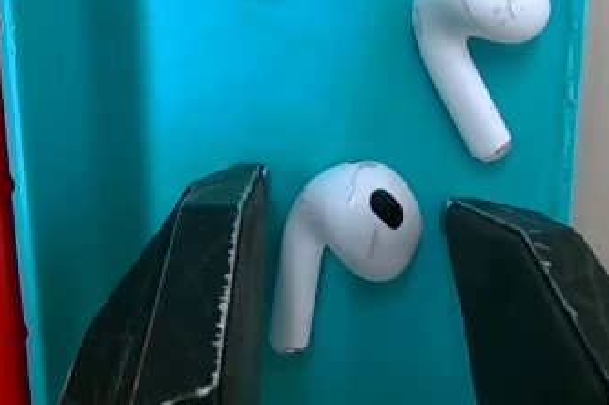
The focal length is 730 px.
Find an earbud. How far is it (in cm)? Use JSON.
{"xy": [341, 228], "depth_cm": 9.3}
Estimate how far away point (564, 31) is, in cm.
10.3
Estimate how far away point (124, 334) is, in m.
0.067
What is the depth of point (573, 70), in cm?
10.2
